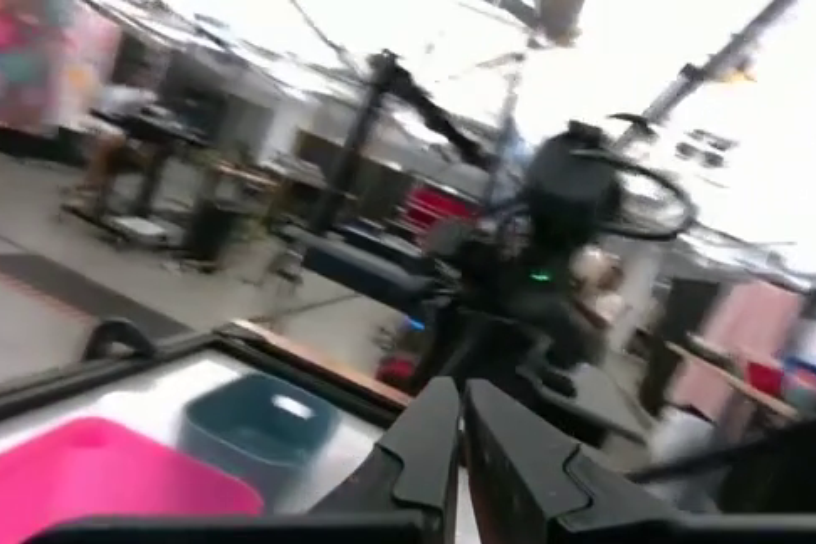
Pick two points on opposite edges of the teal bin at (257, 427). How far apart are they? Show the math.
Physical span ≈ 11.5 cm
Edge pixels: (207, 394), (309, 462)
Span in the image = √((309 − 207)² + (462 − 394)²) = 123 px
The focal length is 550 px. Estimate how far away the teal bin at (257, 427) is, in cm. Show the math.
Depth = focal length × physical span ÷ span in the image = 550 × 11.5 ÷ 123 = 51.4 cm
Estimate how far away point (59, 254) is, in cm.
330.8
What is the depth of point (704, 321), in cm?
444.8
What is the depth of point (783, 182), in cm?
391.7
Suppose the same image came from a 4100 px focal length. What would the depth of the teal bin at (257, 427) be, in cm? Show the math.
Depth = focal length × physical span ÷ span in the image = 4100 × 11.5 ÷ 123 = 383.3 cm
